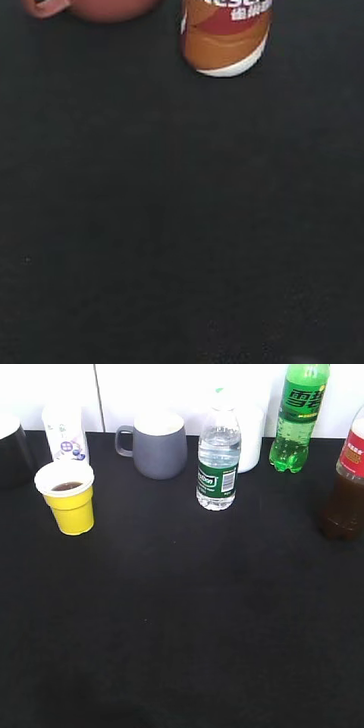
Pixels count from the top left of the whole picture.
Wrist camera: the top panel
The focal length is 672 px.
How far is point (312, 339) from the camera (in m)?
0.283
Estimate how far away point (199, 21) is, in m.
0.359
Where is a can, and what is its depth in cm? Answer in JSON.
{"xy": [230, 22], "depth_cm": 35.4}
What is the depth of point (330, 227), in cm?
31.7
